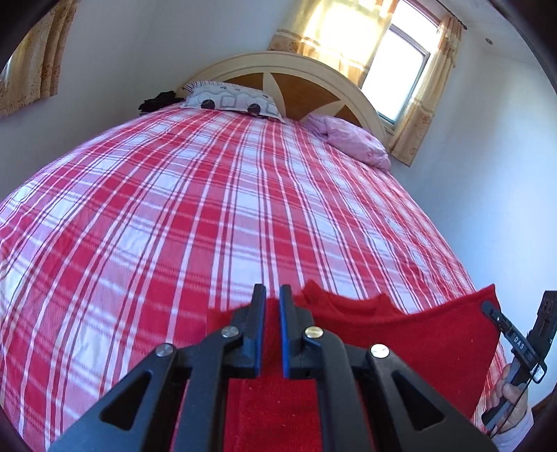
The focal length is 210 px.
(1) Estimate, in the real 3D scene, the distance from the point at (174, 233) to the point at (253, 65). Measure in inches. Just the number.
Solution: 62.2
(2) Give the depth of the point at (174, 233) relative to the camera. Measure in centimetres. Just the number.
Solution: 29.5
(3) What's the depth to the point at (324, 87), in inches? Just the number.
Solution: 51.6
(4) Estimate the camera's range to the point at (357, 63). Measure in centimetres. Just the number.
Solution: 118.1
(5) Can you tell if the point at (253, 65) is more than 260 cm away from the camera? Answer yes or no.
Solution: No.
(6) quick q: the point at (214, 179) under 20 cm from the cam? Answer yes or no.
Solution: No.
